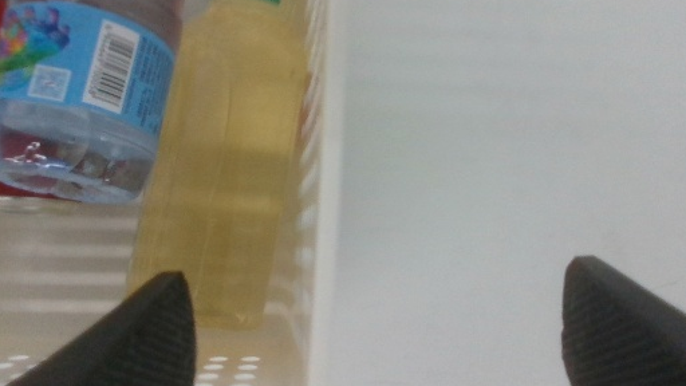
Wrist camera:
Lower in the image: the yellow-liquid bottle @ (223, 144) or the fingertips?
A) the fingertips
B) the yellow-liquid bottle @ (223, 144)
A
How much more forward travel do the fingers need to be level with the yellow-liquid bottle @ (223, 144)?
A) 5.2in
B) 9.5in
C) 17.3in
A
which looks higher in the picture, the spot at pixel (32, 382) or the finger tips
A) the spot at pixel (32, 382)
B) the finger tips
B
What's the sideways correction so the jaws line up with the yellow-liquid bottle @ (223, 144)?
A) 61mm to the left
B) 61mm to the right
A
